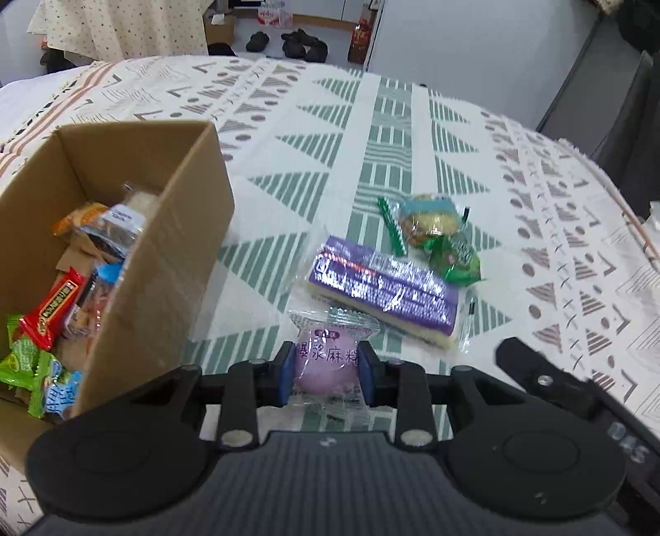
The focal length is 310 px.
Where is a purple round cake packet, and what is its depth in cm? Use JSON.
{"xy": [326, 354], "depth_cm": 13.2}
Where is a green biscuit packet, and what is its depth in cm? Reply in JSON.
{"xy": [454, 261], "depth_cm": 21.6}
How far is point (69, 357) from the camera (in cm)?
15.1
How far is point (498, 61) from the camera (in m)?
0.967
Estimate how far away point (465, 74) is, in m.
1.085
